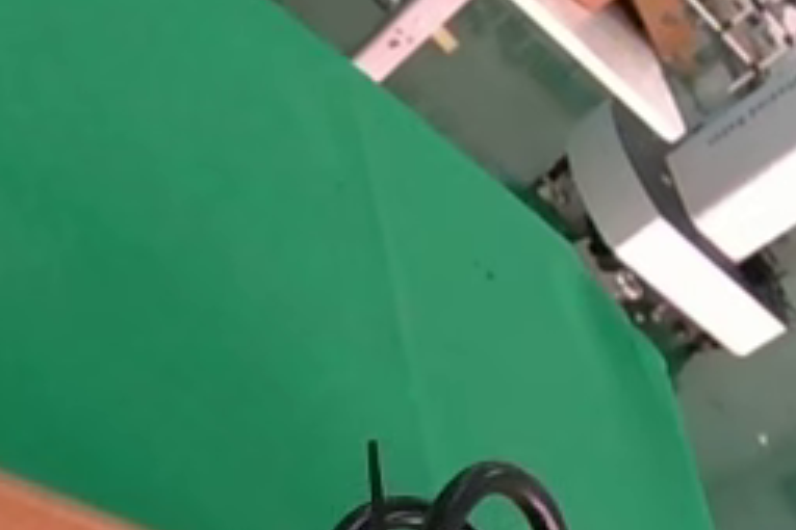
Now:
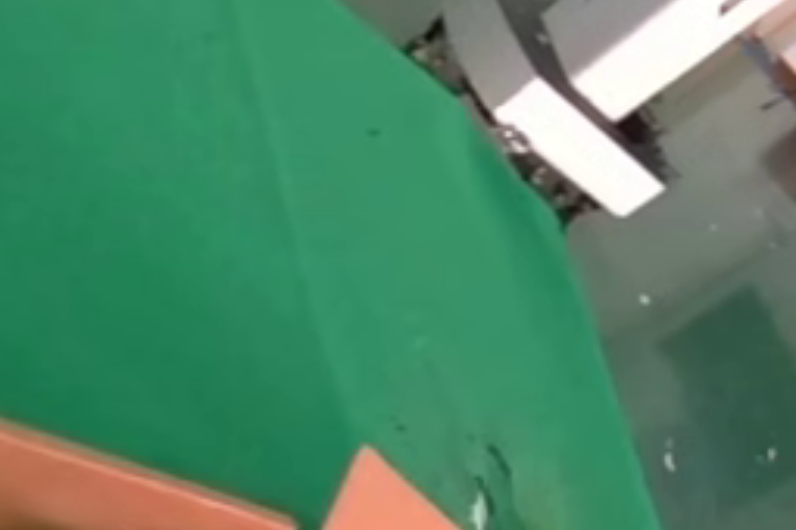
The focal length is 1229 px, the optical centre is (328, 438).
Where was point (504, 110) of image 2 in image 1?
[624, 248]
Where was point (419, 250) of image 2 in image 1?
[529, 389]
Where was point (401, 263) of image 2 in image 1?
[510, 400]
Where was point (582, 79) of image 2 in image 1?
[704, 220]
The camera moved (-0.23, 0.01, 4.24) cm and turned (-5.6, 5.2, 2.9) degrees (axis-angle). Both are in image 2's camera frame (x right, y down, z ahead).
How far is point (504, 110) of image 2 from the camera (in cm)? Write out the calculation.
Match in image 1: (624, 248)
Lens distortion: small
Without the rotation = (624, 248) rotated by (5.6, -5.2, -2.9) degrees = (500, 115)
Disparity in y = 115 - 110 = 5 px, too small to triangulate
Estimated depth ≈ 277.8 cm
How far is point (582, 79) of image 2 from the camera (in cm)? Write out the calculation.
Match in image 1: (704, 220)
Lens distortion: small
Without the rotation = (704, 220) rotated by (5.6, -5.2, -2.9) degrees = (578, 84)
Disparity in y = 84 - 79 = 5 px, too small to triangulate
Estimated depth ≈ 284.3 cm
